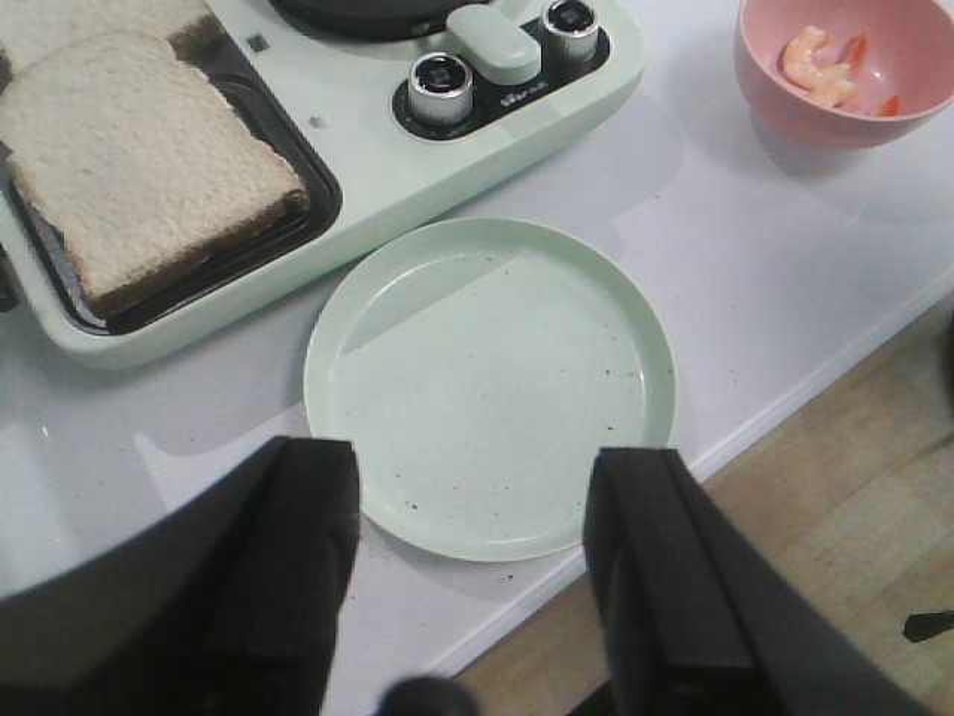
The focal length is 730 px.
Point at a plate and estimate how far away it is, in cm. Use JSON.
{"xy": [485, 354], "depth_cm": 38.4}
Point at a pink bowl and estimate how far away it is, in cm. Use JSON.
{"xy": [910, 63], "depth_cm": 46.0}
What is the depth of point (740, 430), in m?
0.376
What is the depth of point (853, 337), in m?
0.403
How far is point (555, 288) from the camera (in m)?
0.404
